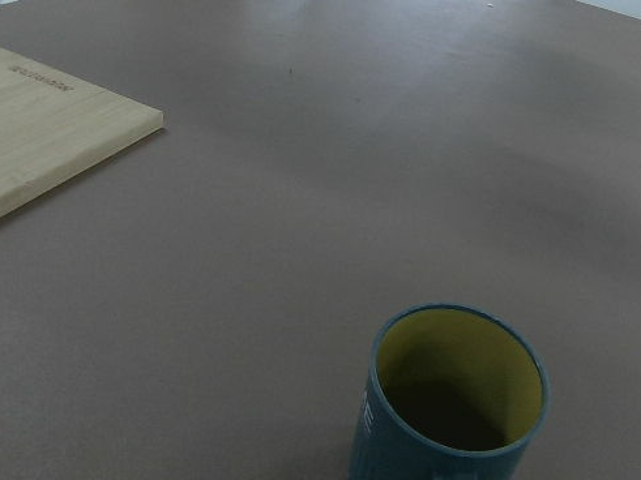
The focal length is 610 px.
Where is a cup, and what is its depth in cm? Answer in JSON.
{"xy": [454, 405], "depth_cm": 32.6}
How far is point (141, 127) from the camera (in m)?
0.541
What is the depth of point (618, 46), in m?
1.107
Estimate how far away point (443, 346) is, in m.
0.311
